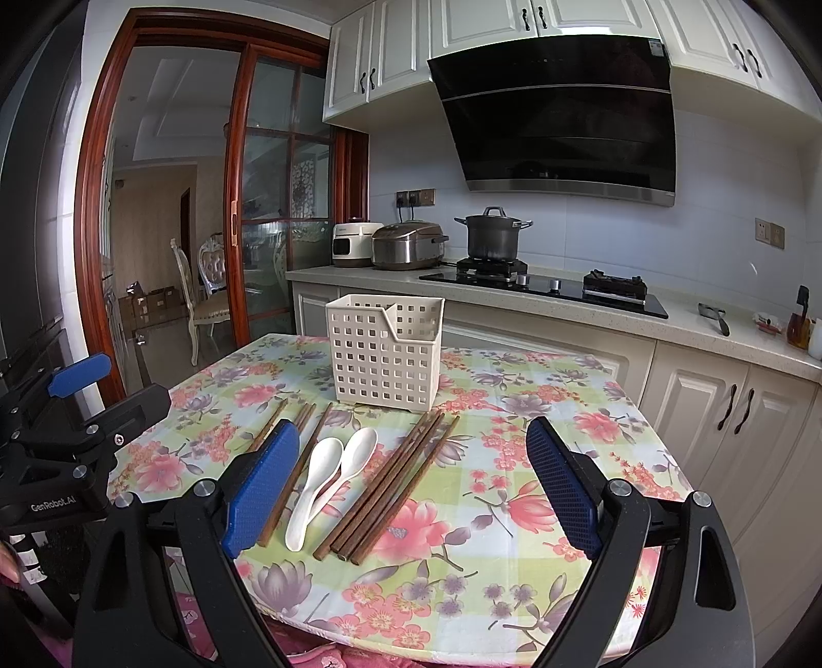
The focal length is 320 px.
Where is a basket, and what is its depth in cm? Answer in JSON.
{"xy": [384, 337], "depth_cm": 40.5}
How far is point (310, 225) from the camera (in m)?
1.707
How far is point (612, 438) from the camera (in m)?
0.353
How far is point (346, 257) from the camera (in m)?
1.485
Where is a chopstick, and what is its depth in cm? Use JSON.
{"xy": [309, 446], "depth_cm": 34.9}
